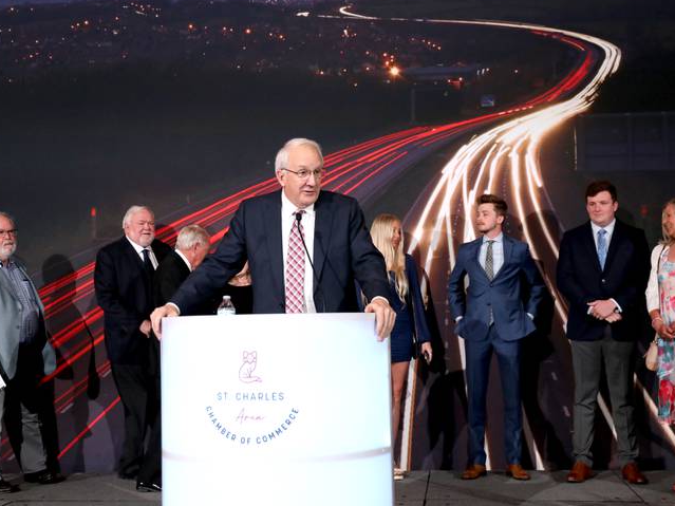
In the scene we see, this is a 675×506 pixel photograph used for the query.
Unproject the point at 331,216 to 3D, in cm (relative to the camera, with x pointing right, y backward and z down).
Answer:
(-2, -354, -14)

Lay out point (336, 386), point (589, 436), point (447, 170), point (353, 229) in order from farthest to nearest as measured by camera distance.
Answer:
1. point (447, 170)
2. point (589, 436)
3. point (353, 229)
4. point (336, 386)

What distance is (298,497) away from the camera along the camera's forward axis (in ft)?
9.27

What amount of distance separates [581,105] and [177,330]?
489cm

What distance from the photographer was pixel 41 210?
734cm

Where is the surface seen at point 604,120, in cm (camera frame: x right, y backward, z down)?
(199, -695, -98)

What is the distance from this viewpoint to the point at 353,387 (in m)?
2.88

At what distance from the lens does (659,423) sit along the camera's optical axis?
6.48m

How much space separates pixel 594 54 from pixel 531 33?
51cm

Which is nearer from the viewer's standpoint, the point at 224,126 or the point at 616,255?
the point at 616,255

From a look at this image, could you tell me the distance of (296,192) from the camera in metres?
3.46

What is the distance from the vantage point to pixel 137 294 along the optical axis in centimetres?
643

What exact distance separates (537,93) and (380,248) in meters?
2.00

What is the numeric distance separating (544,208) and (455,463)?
195cm

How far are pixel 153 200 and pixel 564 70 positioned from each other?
3.29m

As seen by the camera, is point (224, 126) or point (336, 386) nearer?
point (336, 386)

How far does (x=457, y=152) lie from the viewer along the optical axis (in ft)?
23.4

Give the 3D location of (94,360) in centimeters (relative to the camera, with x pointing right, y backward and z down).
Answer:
(-182, -706, 81)

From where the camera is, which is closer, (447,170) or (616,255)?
(616,255)

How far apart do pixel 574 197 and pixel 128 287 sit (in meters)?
3.25

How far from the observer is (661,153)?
22.4 ft

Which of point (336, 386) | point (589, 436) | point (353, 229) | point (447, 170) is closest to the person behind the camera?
point (336, 386)

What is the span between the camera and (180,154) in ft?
24.1
